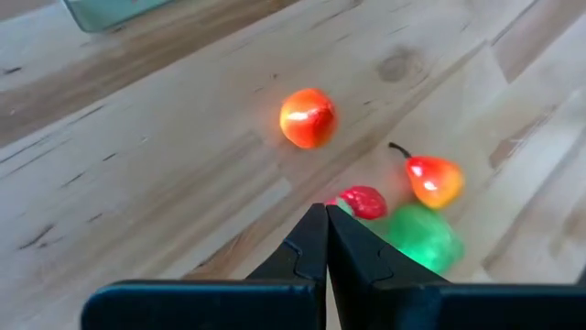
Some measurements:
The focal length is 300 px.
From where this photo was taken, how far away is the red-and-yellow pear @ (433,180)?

17 cm.

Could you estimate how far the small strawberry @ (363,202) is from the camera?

About 15 cm from the camera.

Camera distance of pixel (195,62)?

It's 15 cm away.

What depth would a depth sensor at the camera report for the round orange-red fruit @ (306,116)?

Looks like 14 cm.

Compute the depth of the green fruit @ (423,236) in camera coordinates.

17 cm from the camera.

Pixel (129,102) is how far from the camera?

Somewhere near 13 cm.

